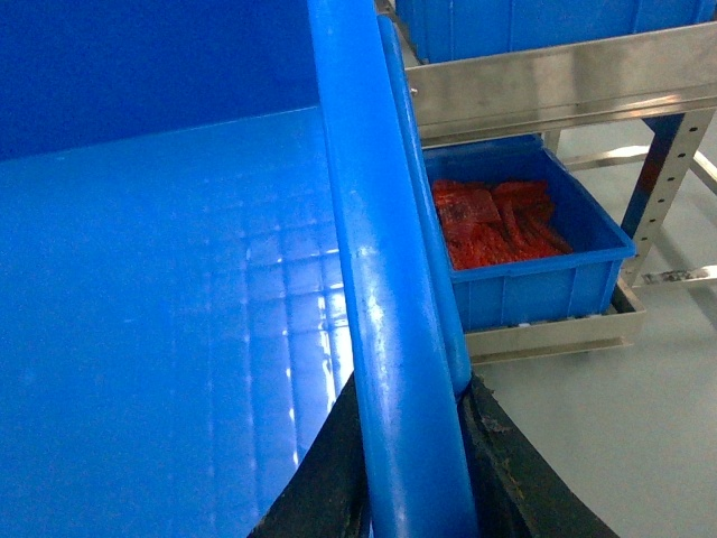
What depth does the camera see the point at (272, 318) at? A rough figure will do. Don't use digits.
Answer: Ten inches.
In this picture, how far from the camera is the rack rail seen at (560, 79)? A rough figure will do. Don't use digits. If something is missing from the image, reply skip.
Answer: Twenty-one inches.
